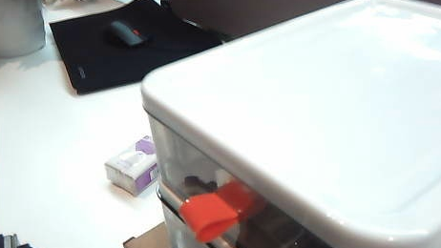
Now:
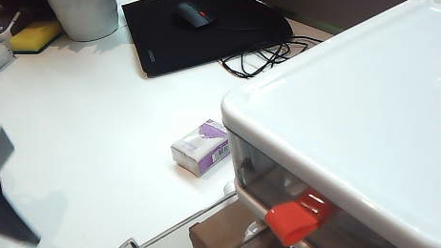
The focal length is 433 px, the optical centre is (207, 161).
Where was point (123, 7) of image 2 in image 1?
[51, 24]
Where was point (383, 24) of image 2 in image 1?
[328, 19]
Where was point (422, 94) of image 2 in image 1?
[377, 81]
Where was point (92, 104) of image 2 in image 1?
[14, 122]
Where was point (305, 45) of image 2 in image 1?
hidden
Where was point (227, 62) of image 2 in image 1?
hidden
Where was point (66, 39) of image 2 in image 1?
out of view
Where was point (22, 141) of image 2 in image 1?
out of view
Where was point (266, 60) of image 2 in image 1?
hidden
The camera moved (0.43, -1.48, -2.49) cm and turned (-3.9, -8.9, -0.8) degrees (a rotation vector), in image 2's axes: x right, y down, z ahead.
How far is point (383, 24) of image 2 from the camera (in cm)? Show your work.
Match in image 1: (328, 19)
Lens distortion: small
With the camera's turn undone = (328, 19) rotated by (3.9, 8.9, 0.8) degrees = (411, -22)
Disparity in y = -22 - 24 = -46 px
Pixels from centre = -22 - 161 = -183 px
Depth = (focal length · move down - pixels from centre · move ahead) / disparity = (433 · (-1.48) - (-183) · (-2.49)) / (-46) = (-640.84 - 455.67) / (-46) = -1096.51 / (-46) = 23.8 cm
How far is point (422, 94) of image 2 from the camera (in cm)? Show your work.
Match in image 1: (377, 81)
Lens distortion: small
With the camera's turn undone = (377, 81) rotated by (3.9, 8.9, 0.8) degrees = (465, 45)
Disparity in y = 45 - 94 = -49 px
Pixels from centre = 45 - 161 = -116 px
Depth = (focal length · move down - pixels from centre · move ahead) / disparity = (433 · (-1.48) - (-116) · (-2.49)) / (-49) = (-640.84 - 288.84) / (-49) = -929.68 / (-49) = 19.0 cm
